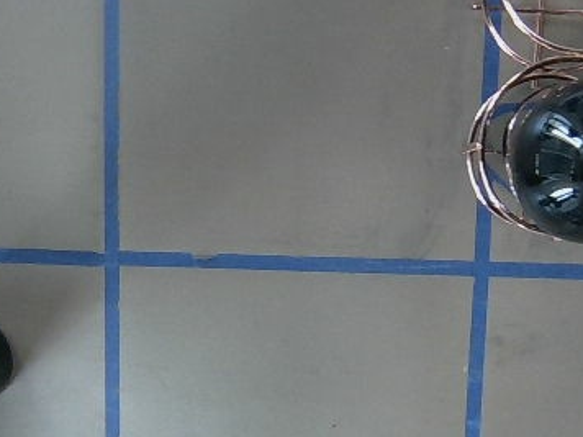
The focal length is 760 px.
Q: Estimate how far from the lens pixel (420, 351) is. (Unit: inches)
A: 19.2
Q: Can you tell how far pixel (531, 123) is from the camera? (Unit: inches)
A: 12.6
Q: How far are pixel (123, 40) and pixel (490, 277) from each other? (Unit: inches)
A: 11.0
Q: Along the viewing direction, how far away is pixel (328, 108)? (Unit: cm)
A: 48.8
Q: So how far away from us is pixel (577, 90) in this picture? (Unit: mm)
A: 312
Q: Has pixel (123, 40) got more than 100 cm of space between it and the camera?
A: No.
